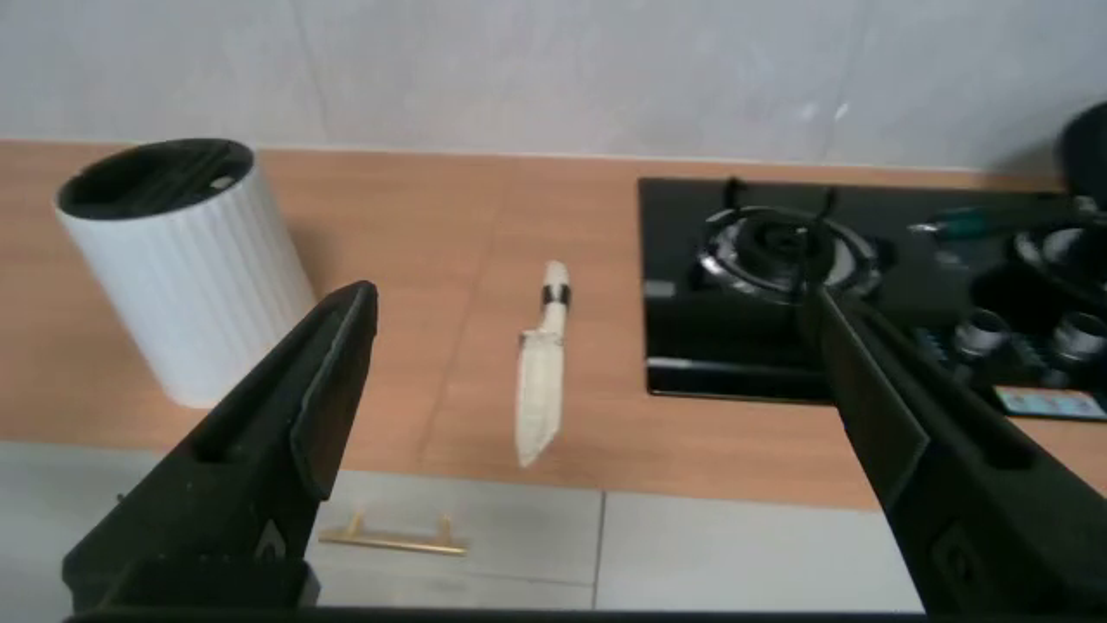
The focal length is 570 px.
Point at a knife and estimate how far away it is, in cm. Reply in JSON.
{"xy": [542, 367], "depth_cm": 54.1}
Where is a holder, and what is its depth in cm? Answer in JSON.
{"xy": [196, 260], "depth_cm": 41.6}
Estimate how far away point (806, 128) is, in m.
0.85
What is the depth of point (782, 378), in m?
0.55
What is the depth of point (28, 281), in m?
0.66
